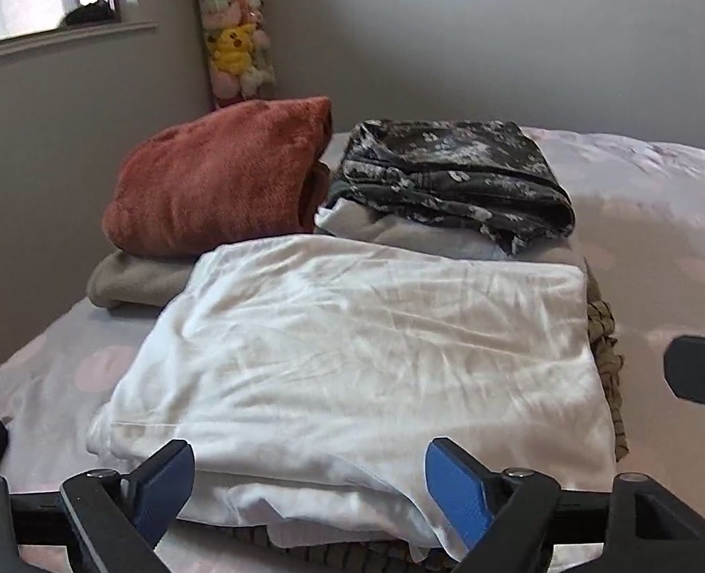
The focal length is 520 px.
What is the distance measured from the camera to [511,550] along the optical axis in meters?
0.069

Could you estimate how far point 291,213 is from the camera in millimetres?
472

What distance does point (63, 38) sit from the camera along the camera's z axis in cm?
126.3

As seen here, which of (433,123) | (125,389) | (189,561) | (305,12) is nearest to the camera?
(189,561)

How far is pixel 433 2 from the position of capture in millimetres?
1767

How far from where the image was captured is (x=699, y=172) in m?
0.875

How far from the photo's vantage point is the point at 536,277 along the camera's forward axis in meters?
0.366

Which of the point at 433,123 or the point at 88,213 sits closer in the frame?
the point at 433,123

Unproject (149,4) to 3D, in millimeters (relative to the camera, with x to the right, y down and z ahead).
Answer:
(-727, -1066, 1615)

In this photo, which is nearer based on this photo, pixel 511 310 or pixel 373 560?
pixel 373 560

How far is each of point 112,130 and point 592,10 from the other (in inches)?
69.30

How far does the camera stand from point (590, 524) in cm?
8.2

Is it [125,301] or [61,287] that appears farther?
[61,287]

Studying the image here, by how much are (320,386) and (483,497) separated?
0.606 ft

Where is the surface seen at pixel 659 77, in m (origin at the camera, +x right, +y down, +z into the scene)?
(1.166, -0.799, 1.590)

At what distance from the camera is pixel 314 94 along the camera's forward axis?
6.877 ft

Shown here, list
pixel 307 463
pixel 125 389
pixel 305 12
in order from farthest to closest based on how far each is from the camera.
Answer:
pixel 305 12, pixel 125 389, pixel 307 463

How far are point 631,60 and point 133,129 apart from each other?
1.825 metres

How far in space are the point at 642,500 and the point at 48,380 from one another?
51.5 cm

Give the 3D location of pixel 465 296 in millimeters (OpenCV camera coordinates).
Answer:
(78, 6, 354)

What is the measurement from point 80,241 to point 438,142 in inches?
50.69

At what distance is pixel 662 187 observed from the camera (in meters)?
0.785

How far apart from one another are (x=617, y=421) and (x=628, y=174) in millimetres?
696
